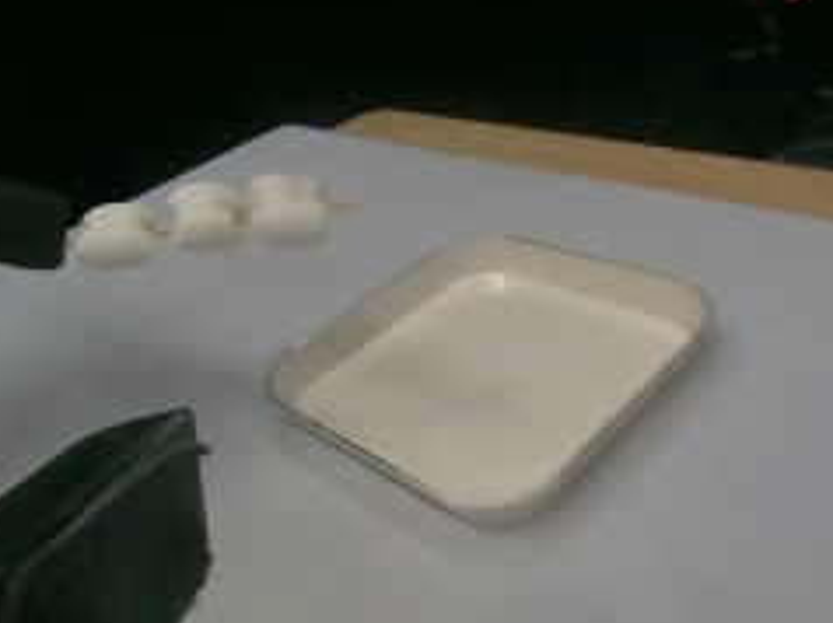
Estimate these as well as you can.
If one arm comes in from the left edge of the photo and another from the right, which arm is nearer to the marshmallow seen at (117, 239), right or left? Left.
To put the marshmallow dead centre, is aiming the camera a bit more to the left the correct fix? Yes.
